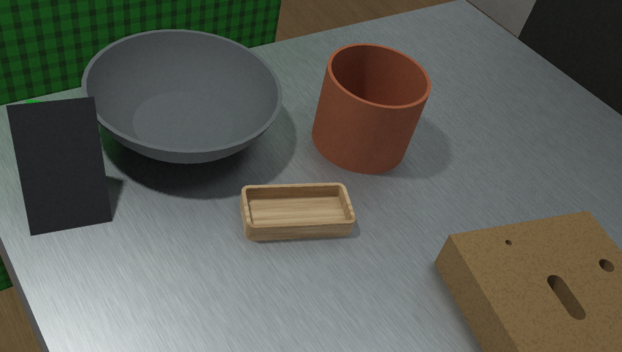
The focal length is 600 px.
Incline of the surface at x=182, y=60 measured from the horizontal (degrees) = 51
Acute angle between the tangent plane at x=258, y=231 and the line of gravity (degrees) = 2
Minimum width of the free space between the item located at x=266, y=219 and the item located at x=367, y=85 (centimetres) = 2.8
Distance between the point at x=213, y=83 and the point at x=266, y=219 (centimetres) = 13.1
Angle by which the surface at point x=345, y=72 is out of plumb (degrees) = 0
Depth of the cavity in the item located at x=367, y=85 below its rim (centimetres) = 5.5
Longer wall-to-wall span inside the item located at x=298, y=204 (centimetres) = 6.5
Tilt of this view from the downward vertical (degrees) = 45
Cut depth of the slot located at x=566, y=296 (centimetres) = 1.2
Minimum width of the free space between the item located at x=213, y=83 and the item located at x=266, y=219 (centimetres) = 2.2
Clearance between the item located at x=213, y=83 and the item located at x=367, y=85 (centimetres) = 2.8
